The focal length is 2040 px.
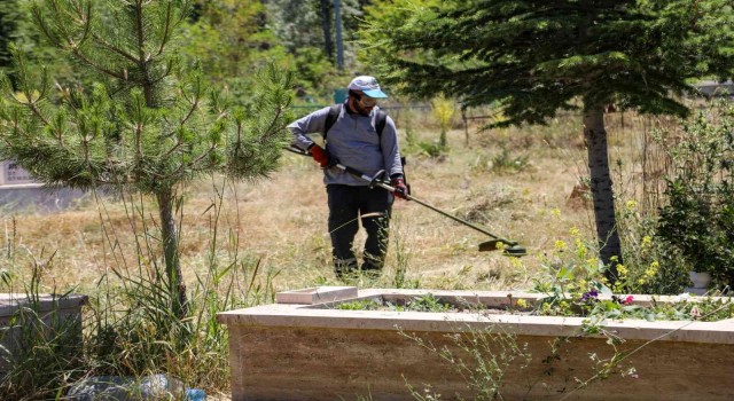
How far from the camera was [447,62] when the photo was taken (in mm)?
13786

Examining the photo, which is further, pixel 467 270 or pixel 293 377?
pixel 467 270

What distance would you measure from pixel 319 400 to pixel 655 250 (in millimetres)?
4595

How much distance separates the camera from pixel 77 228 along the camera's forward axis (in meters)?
21.5

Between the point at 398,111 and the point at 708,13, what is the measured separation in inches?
1269

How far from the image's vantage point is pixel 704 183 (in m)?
12.0

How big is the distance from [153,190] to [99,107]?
61cm

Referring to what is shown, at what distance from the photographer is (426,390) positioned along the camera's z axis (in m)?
7.79

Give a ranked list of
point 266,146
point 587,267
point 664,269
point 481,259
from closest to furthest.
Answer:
point 587,267 → point 266,146 → point 664,269 → point 481,259

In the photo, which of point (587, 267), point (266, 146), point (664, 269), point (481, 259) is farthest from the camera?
point (481, 259)

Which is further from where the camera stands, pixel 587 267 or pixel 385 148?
pixel 385 148

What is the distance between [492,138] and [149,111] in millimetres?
28607

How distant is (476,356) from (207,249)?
37.7ft

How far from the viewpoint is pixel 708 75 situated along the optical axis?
12054mm

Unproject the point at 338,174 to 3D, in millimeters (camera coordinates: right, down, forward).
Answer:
(-194, -178, 14065)

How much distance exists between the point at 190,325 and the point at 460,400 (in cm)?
237

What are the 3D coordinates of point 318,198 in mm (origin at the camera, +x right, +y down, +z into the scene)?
(-626, -22, 26183)

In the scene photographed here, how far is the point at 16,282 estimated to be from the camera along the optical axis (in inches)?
553

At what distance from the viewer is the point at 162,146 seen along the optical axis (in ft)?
32.0

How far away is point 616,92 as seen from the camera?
12061mm

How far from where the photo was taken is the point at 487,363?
800 centimetres

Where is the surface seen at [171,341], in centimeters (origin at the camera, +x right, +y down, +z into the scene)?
(-90, 65, 939)
